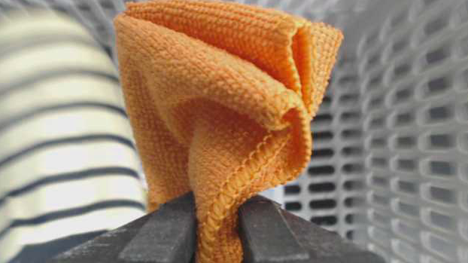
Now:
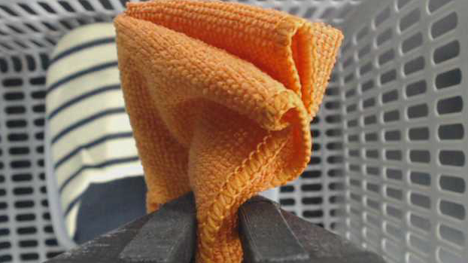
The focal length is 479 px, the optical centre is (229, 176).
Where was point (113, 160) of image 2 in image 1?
[48, 185]
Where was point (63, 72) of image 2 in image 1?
out of view
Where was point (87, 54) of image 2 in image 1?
[10, 34]
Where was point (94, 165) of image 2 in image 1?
[22, 193]
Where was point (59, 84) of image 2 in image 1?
out of view
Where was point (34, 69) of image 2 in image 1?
out of view
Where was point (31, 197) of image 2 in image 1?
out of view
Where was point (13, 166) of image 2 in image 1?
out of view
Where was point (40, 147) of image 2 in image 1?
out of view
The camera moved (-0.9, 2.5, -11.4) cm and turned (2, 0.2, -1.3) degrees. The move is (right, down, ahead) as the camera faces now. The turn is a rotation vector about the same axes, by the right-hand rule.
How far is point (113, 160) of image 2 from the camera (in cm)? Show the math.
Same point in image 1: (48, 185)
Lens distortion: small
Corrected for the turn = (48, 185) rotated by (-2, -0.2, 1.3) degrees = (46, 198)
Shift in x = 46 - 113 = -67 px
Pixels from centre = 46 - 229 = -183 px
Depth = (focal length * move right - pixels from centre * move ahead) / shift = (479 * (-0.9) - (-183) * (-11.4)) / (-67) = (-431.1 - 2086.2) / (-67) = -2517.3 / (-67) = 37.6 cm
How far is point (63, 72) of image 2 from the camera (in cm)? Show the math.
Same point in image 1: out of view, so can't triangulate
Depth ≈ 39.5 cm
